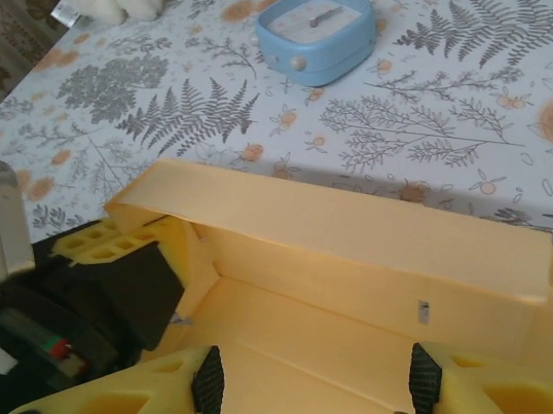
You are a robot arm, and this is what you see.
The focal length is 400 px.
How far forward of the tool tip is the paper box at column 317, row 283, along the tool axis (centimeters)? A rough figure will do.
About 13 cm
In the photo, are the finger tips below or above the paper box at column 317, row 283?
Below
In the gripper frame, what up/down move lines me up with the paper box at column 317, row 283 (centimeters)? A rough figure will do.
7 cm down
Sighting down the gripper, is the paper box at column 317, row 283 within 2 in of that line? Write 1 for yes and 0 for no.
0
